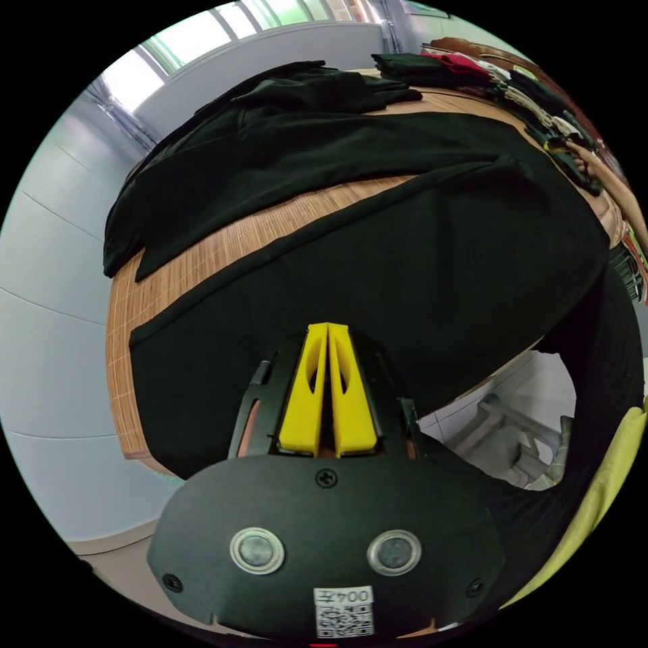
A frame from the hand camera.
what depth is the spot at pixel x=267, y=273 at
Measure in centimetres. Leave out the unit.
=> 23.3
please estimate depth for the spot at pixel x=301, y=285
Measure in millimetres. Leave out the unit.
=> 221
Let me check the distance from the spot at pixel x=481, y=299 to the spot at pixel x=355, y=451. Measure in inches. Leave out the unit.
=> 8.8
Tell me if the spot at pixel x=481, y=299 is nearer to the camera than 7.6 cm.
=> no
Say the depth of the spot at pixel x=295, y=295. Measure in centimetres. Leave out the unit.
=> 22.0
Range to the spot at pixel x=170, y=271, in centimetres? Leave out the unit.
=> 30.3
